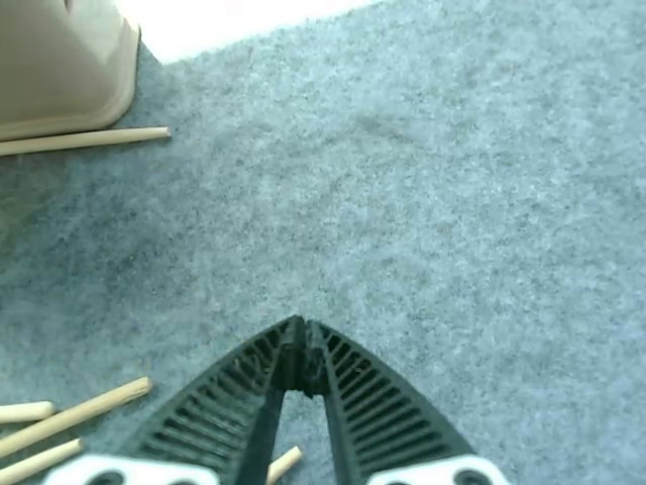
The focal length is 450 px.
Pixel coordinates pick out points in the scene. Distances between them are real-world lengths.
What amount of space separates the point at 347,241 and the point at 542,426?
90mm

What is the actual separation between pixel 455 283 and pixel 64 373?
144 millimetres

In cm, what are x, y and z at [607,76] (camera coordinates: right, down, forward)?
(11.7, -7.1, 19.5)

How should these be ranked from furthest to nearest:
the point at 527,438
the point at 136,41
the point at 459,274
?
1. the point at 136,41
2. the point at 459,274
3. the point at 527,438

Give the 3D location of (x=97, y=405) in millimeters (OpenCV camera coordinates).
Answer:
(-80, 55, 154)

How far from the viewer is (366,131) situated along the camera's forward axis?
0.632 ft

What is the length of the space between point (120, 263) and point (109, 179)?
0.040 m

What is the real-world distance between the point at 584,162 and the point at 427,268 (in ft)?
0.254

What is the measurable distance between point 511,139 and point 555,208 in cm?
3.4

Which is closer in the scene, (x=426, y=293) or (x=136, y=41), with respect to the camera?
(x=426, y=293)

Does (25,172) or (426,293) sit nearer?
(426,293)

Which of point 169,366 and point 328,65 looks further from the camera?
point 328,65

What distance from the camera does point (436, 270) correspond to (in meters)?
0.168

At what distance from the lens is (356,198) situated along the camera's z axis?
18.1cm

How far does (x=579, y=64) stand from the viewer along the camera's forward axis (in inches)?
7.81

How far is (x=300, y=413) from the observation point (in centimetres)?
15.2

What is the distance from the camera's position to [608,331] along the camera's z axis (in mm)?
156

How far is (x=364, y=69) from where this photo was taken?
20.5cm

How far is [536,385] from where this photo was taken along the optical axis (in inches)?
5.94

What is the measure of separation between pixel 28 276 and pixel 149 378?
0.067 m

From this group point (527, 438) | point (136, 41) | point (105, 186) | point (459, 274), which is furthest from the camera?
point (136, 41)

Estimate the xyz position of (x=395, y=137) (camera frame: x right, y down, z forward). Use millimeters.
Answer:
(25, -44, 191)

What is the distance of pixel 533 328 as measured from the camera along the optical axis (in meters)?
0.158
